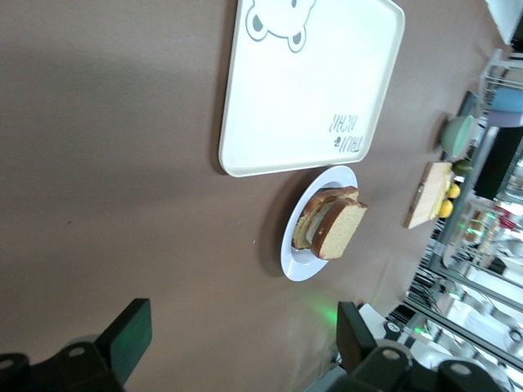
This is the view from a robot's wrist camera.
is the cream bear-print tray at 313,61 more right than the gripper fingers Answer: Yes.
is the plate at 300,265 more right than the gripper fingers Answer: Yes.
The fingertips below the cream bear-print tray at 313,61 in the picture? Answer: Yes.
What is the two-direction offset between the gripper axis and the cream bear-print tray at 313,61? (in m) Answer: Right: 0.077 m; up: 0.225 m.
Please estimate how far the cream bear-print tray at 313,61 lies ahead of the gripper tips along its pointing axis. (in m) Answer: Approx. 0.284 m.
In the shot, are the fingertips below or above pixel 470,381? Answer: Above.
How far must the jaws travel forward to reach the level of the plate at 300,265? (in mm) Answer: Approx. 390 mm.
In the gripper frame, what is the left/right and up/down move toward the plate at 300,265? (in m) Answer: Right: 0.074 m; down: 0.088 m.
